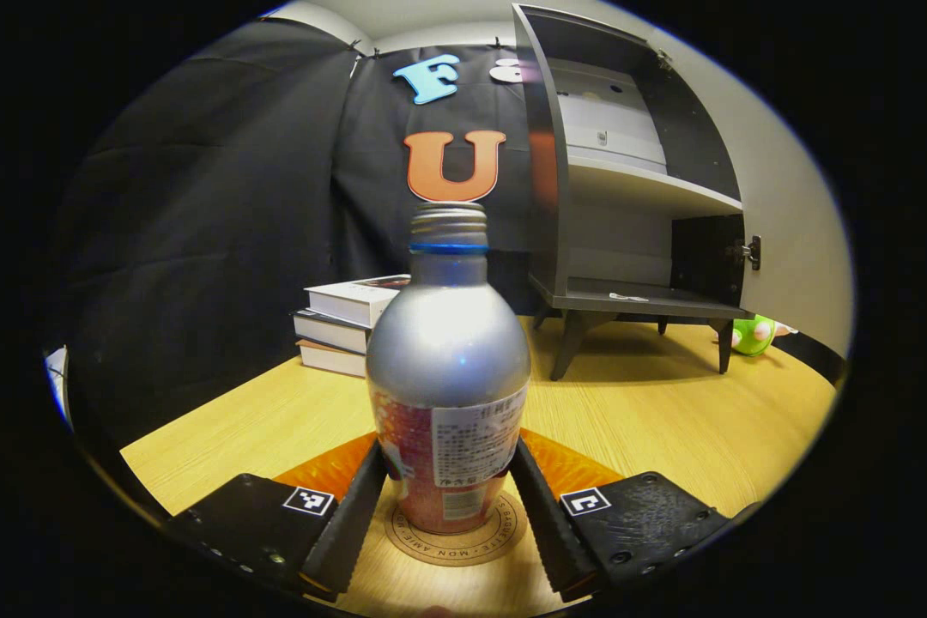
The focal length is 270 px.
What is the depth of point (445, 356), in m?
0.08
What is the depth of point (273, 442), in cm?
19.1
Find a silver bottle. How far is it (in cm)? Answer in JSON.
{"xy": [449, 368], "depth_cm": 7.6}
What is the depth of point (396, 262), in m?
0.76
